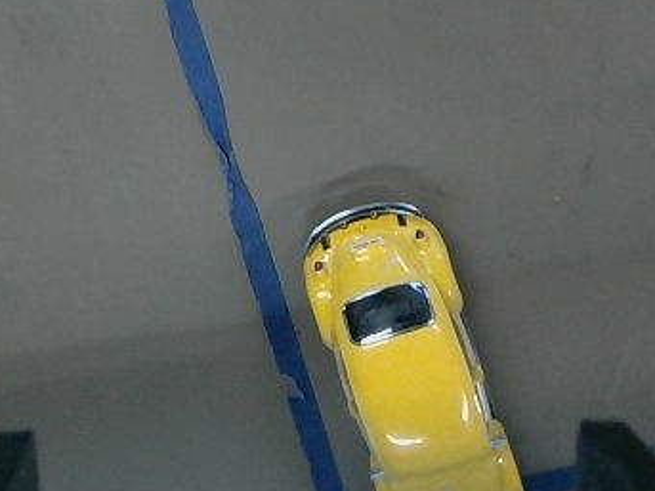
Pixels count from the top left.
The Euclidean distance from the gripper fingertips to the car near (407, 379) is 0.118m.
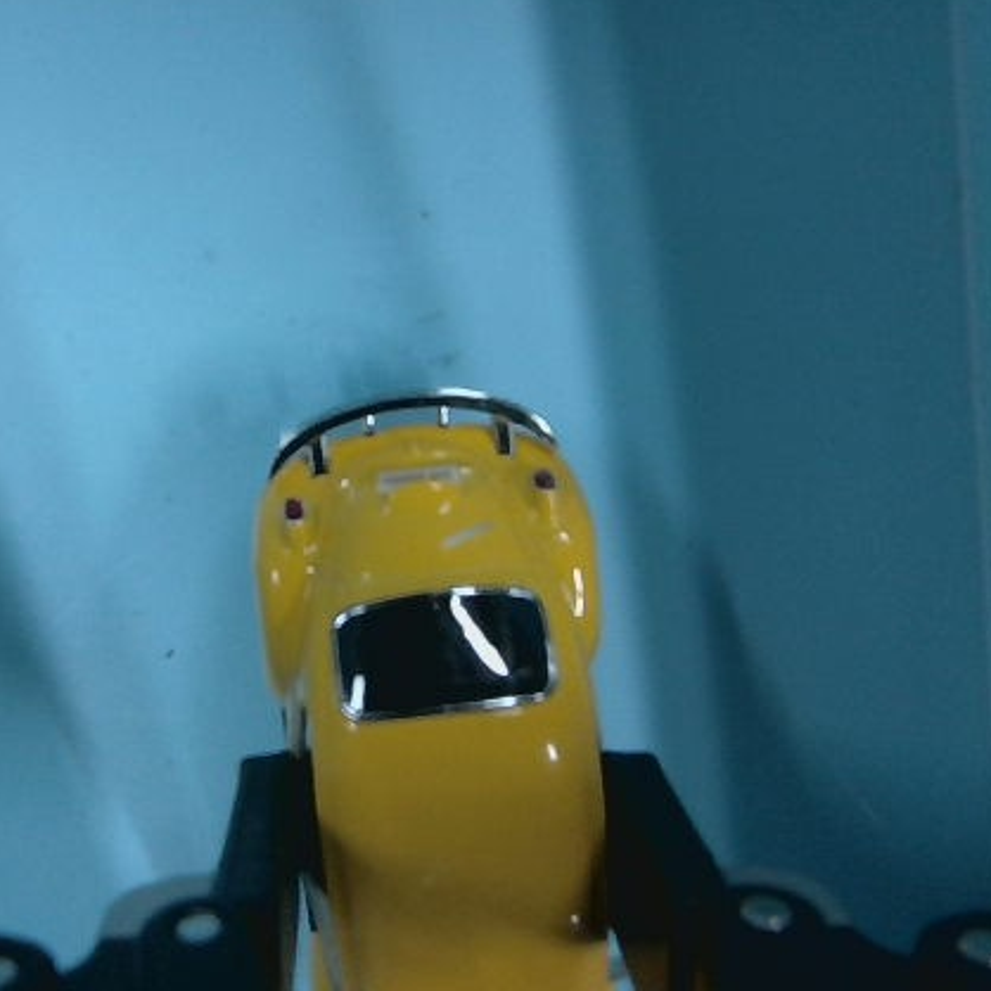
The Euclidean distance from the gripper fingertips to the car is 0.033m.
